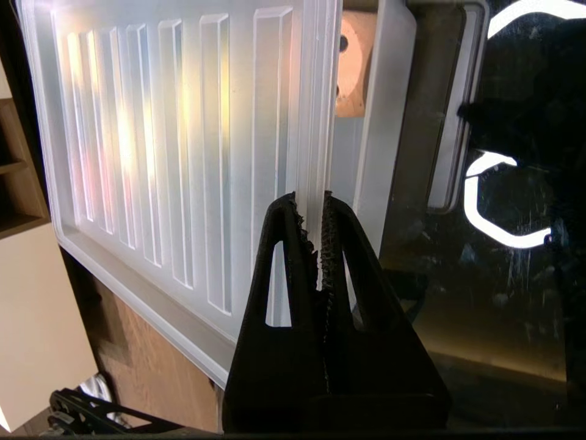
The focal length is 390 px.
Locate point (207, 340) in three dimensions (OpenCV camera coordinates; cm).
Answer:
(-4.5, 6.2, 20.1)

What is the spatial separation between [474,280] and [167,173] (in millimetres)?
188

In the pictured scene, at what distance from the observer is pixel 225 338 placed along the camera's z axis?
0.20 m

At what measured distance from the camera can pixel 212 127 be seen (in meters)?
0.18

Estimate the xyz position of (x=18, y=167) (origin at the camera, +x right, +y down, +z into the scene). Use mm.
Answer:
(-788, -151, 1080)

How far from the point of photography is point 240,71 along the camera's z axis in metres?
0.17

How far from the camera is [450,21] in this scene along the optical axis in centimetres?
20.1

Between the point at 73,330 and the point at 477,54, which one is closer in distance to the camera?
the point at 477,54

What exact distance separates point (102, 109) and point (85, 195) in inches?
2.94

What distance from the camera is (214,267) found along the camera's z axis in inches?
7.92

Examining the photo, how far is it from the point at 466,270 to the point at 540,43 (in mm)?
123

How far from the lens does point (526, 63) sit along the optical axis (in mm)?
191

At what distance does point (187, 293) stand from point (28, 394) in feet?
4.18

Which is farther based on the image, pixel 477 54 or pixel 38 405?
pixel 38 405

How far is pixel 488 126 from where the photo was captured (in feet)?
0.68

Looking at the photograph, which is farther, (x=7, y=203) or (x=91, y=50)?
(x=7, y=203)

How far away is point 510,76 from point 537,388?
0.18 meters

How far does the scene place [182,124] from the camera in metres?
0.20

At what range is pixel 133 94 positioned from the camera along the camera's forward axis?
219mm

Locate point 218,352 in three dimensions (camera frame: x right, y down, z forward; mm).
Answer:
(-37, 66, 193)

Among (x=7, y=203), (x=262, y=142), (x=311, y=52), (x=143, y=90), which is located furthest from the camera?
(x=7, y=203)

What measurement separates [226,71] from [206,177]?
5.1cm

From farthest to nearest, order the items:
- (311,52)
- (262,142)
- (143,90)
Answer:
(143,90), (262,142), (311,52)
